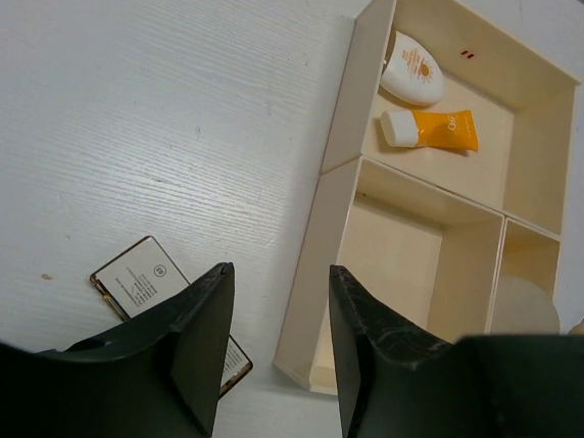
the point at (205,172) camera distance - 32.0 centimeters
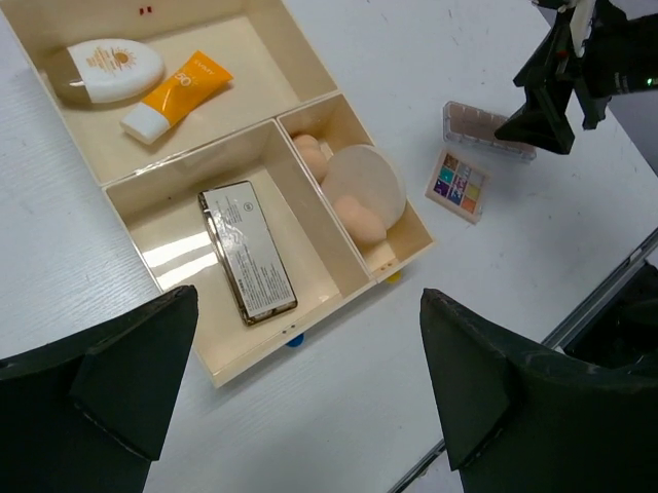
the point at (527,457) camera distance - 7.1 centimeters
